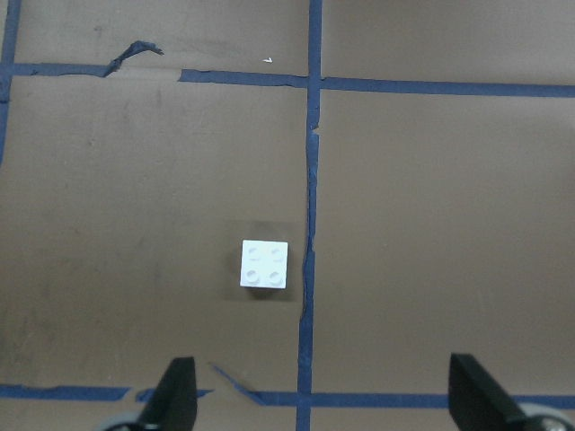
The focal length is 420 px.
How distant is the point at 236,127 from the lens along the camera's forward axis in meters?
0.321

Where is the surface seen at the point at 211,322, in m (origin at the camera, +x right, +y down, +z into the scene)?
(-0.057, 0.078, 0.305)

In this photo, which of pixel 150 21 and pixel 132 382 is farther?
pixel 150 21

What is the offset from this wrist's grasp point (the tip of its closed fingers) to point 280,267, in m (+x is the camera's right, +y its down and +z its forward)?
(-0.018, -0.022, 0.129)

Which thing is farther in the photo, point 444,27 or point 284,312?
point 444,27

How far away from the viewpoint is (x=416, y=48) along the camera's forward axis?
1.093ft

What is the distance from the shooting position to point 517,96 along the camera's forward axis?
0.331 m

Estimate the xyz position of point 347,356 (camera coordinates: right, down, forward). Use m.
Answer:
(0.042, 0.103, 0.305)

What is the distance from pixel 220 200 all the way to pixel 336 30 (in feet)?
0.539

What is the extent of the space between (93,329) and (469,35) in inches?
14.46

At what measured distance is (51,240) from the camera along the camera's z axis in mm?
307

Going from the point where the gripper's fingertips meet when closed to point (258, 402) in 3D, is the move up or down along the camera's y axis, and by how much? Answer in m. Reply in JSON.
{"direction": "down", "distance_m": 0.077}

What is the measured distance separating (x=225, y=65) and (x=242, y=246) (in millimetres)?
142

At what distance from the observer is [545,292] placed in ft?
1.033

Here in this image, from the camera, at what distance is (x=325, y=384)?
302mm

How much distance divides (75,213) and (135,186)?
48mm

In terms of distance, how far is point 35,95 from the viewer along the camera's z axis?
319 millimetres

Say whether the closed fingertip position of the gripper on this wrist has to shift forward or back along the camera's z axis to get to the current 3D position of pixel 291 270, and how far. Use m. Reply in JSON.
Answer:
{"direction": "forward", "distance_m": 0.150}

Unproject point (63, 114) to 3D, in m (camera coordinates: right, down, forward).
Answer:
(-0.172, -0.077, 0.318)

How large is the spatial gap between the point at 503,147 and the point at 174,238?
263 mm

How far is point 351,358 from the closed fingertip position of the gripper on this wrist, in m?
0.156

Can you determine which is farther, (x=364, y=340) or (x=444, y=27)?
(x=444, y=27)

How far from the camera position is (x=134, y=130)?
318mm

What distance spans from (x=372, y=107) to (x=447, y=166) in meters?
0.074

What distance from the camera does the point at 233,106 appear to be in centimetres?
32.3
